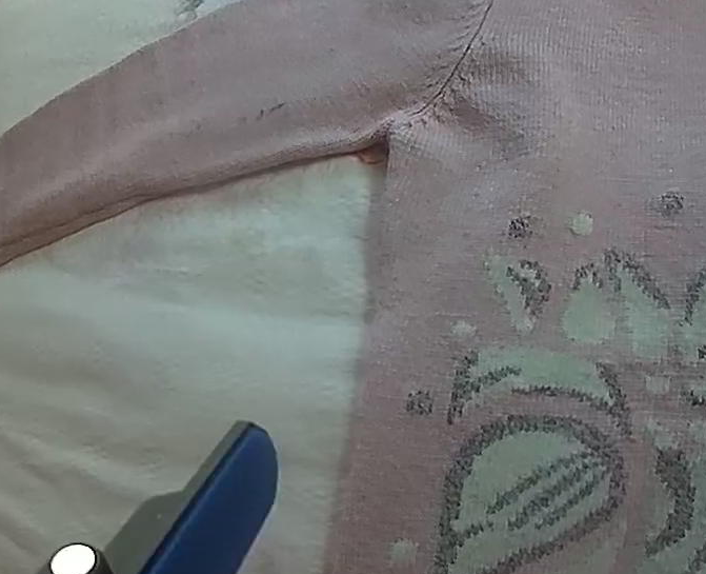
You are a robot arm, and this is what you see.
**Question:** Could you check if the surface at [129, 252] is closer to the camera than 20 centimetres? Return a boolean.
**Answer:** False

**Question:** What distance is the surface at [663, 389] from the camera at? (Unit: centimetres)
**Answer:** 27.5 centimetres

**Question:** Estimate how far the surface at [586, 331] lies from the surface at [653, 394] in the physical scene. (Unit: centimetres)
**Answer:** 4.5 centimetres

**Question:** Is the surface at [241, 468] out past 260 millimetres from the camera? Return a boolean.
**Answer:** False

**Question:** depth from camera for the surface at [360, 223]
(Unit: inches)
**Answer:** 13.4 inches

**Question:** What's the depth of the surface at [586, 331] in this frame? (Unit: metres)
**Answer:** 0.289 metres

